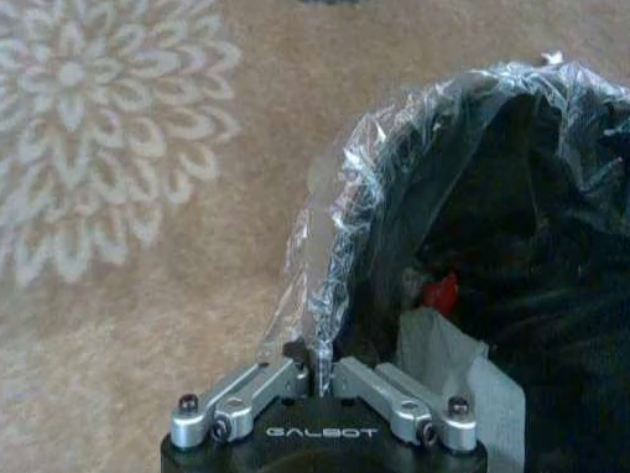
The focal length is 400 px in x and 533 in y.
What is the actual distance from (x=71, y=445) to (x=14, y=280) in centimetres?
14.7

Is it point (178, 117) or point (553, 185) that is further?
point (178, 117)

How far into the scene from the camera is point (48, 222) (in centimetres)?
43.2

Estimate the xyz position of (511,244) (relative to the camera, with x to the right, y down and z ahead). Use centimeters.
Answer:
(11.9, 0.3, 25.2)

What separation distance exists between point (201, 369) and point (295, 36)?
0.383 meters

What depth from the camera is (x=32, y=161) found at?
0.449 m

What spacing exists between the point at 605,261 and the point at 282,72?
43.8cm

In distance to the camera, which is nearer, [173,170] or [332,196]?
[332,196]

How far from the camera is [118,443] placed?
38.3cm

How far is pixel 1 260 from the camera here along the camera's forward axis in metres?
0.409

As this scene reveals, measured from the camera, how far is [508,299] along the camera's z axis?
26.9 cm

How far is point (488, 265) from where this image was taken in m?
0.267

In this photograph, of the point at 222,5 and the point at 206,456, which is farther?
the point at 222,5

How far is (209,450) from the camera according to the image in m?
0.120

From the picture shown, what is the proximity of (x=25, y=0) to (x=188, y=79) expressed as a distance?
24.1 centimetres

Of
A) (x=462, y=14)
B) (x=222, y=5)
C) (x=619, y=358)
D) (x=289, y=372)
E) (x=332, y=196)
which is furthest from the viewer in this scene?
(x=462, y=14)

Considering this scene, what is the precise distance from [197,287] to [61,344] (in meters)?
0.144

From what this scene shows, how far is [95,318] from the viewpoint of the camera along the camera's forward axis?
41.2 cm

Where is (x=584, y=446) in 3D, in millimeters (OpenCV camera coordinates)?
(159, 93, 250)

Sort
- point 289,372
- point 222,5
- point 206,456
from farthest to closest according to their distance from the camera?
point 222,5 → point 289,372 → point 206,456

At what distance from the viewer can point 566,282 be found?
0.245 m

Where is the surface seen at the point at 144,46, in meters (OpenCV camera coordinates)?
(-0.237, -0.198, 0.530)

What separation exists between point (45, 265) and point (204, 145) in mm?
208
